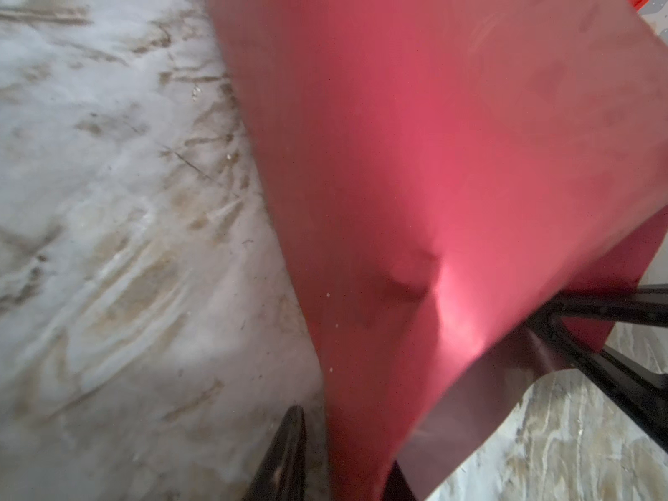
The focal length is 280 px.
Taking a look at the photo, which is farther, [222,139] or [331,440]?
[222,139]

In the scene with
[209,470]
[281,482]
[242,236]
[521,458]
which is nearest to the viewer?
[281,482]

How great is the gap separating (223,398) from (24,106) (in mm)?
109

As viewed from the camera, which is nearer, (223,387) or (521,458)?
(223,387)

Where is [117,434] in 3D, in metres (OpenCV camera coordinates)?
(-0.062, 0.049, 0.076)

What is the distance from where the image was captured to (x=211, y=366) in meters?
0.09

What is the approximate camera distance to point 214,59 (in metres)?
0.12

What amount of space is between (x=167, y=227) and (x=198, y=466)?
0.07 meters

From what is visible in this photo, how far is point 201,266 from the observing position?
0.10 meters

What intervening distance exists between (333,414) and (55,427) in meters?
0.08

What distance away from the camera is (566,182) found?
69mm

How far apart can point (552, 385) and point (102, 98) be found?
0.24 meters

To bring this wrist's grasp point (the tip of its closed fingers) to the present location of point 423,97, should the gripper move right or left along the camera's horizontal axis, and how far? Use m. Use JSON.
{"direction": "right", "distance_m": 0.024}

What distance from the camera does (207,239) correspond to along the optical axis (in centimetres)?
10.1

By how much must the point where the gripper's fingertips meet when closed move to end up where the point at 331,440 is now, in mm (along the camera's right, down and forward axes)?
(1, 5, 1)

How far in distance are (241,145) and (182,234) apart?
0.139 feet

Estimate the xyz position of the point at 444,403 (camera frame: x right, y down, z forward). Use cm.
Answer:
(4.9, 6.3, 12.1)

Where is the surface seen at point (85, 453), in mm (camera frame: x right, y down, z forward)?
(-68, 51, 72)

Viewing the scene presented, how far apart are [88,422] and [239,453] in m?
0.04

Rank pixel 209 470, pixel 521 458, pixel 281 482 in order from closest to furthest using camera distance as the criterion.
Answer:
pixel 281 482, pixel 209 470, pixel 521 458

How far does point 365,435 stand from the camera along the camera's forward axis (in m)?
0.07

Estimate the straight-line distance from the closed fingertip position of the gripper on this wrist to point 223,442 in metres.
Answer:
0.03

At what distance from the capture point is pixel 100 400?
76mm

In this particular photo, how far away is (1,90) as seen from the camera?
0.09 m

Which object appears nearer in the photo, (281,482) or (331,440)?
(281,482)

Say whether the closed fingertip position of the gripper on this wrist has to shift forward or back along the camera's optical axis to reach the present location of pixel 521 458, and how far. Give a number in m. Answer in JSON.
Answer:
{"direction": "forward", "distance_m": 0.040}

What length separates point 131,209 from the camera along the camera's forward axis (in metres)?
0.09
